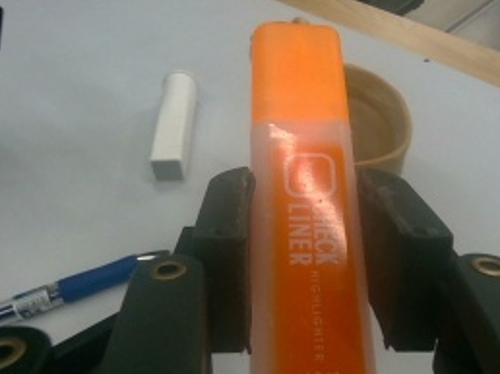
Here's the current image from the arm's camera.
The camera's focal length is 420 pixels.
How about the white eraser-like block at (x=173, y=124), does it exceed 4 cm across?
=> no
